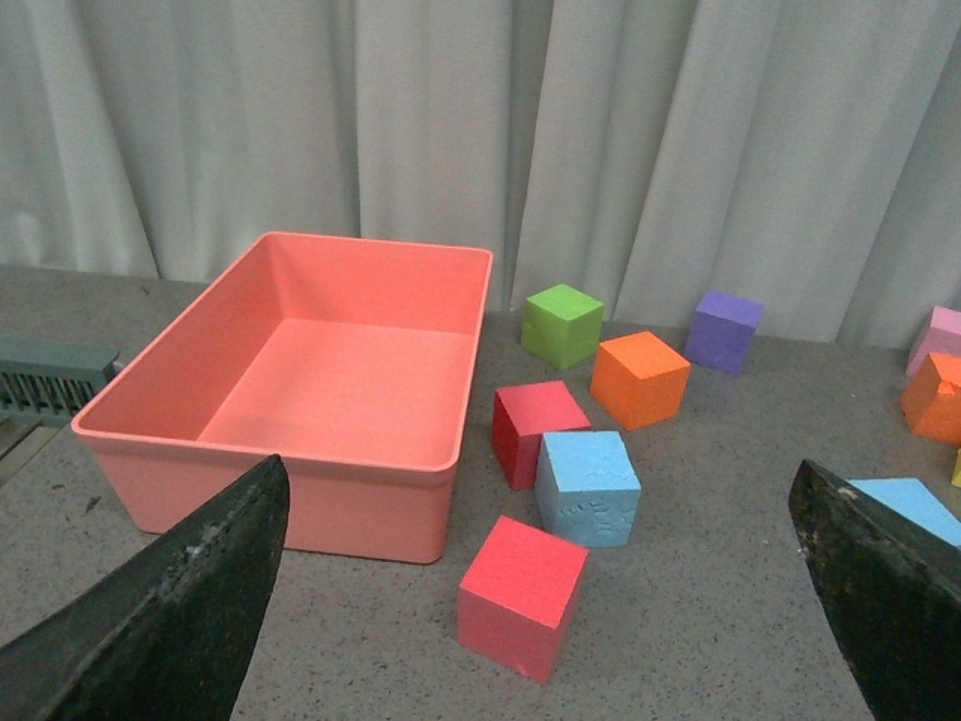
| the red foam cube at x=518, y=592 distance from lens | 33.4 centimeters |
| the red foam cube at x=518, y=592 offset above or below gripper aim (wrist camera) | down 20.8 centimeters |
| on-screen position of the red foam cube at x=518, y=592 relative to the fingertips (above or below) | below |
